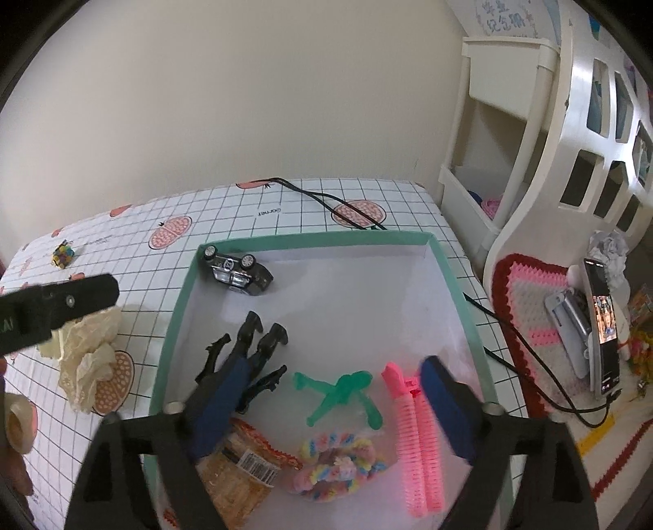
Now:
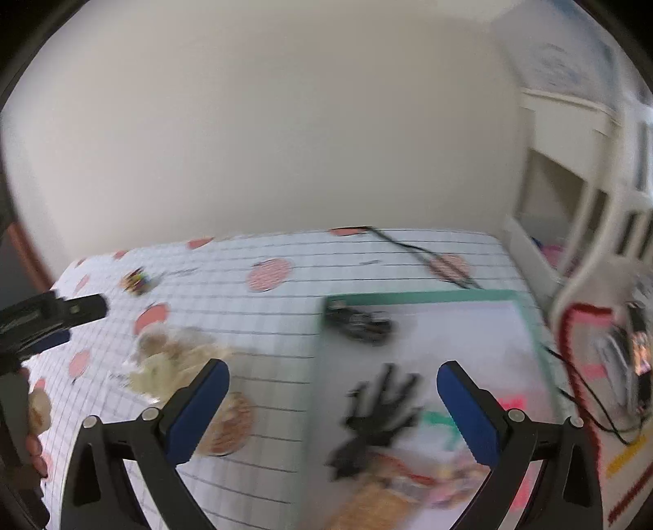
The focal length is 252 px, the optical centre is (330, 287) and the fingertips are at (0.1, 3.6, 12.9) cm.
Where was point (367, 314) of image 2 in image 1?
[238, 261]
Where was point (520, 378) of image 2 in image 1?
[434, 335]
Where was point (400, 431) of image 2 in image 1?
[260, 394]
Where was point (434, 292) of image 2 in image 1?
[321, 233]
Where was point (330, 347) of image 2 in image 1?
[205, 299]
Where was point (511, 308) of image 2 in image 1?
[427, 254]
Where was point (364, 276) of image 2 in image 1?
[258, 225]
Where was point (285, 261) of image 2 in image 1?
[186, 218]
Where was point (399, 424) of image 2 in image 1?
[255, 384]
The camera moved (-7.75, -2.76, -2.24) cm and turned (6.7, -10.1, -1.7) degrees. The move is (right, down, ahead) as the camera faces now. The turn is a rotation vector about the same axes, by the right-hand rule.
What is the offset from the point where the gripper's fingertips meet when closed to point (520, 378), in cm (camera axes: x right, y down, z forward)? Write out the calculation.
Same point in image 1: (434, 335)
Lens distortion: too large to triangulate
Estimated depth ≈ 18.8 cm
Right of the camera ≈ 19.2 cm
Down from the camera ≈ 9.3 cm
From the fingertips = (right, down, depth) - fingertips = (19.2, 9.3, 18.8) - (0.1, 3.6, 12.9) = (19.1, 5.7, 5.9) cm
Between the fingers? no
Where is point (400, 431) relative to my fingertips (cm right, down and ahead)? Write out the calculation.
Same point in image 1: (260, 394)
Lens distortion: too large to triangulate
Estimated depth ≈ 16.3 cm
Right of the camera ≈ 5.3 cm
Down from the camera ≈ 11.0 cm
From the fingertips = (right, down, depth) - fingertips = (5.3, 11.0, 16.3) - (0.1, 3.6, 12.9) = (5.2, 7.4, 3.4) cm
Between the fingers? no
